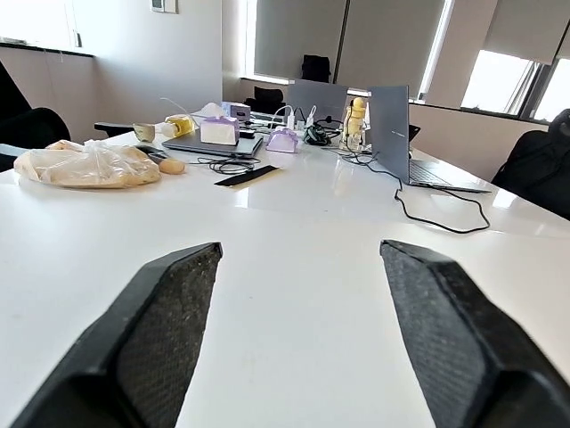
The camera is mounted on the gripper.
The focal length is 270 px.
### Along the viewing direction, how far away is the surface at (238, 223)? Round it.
Approximately 40 cm.

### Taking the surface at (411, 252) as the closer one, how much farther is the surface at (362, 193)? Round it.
Approximately 53 cm.

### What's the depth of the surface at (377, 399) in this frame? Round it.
Approximately 19 cm.

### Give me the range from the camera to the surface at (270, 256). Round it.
Approximately 33 cm.

